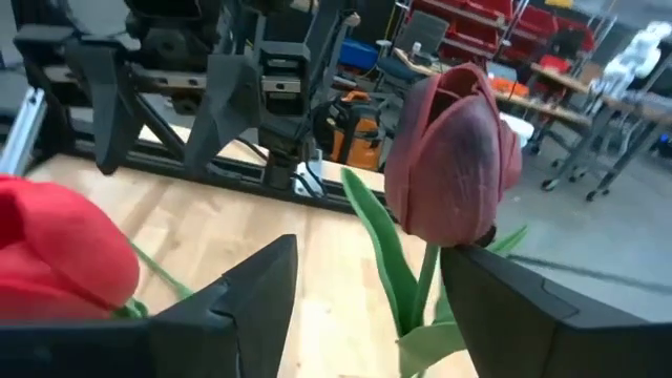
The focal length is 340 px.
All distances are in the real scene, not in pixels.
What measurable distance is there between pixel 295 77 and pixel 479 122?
0.176m

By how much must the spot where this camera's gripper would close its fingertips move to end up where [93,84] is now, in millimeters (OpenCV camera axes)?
(-155, -82, 90)

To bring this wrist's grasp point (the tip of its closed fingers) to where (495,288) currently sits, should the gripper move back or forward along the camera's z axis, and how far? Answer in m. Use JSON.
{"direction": "back", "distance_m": 0.035}

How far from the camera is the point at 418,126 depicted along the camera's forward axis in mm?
92

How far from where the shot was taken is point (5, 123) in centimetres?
53.8

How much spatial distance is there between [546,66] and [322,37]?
12.958ft

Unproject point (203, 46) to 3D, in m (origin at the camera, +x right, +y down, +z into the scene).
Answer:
(-0.089, -0.095, 0.222)

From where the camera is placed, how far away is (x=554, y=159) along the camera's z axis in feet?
13.216

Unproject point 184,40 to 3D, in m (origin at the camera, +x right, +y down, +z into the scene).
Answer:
(-0.098, -0.096, 0.215)

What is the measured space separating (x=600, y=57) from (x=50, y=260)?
564.6cm

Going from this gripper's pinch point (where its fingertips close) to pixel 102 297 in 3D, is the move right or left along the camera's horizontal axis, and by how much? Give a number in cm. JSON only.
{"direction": "left", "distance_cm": 6.0}

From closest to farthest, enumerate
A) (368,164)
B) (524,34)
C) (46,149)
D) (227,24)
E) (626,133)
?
(227,24), (46,149), (368,164), (626,133), (524,34)

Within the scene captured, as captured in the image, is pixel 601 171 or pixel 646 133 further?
pixel 601 171

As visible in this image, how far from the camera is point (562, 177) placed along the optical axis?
3.396 m

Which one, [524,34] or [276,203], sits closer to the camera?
[276,203]

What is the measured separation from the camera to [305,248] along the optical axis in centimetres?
52.7

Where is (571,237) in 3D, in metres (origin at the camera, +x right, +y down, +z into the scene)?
(1.844, 0.372, 2.647)

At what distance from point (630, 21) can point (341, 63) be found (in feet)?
11.931

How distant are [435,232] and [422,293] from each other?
40 millimetres

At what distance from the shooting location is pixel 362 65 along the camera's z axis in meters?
3.594

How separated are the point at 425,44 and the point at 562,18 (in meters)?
2.120

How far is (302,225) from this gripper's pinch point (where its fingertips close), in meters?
0.469

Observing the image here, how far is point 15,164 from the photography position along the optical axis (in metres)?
0.465

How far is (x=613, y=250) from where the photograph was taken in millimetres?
2664

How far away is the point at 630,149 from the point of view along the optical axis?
320.1 cm

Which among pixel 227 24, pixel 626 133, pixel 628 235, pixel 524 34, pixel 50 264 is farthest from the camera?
pixel 524 34

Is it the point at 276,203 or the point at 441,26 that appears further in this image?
the point at 441,26
